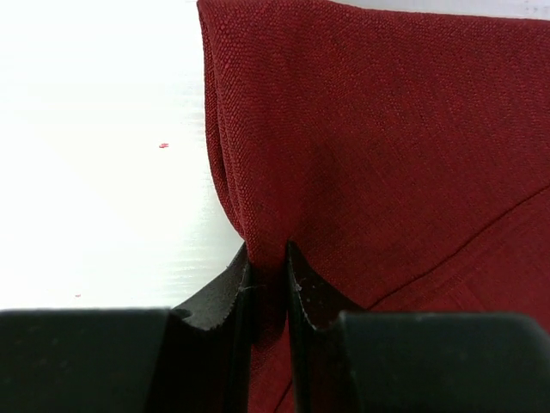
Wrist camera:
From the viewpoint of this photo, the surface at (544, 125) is 13.6 centimeters away.
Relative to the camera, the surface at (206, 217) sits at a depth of 14.5 centimeters.
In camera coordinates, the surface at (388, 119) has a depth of 13.2 centimeters.
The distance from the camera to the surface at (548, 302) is 16.6 centimeters.
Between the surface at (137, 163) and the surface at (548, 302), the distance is 20.5 centimeters.
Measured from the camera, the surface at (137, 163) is 13.6 centimeters away.
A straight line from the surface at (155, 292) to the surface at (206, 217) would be 4.5 centimeters long.
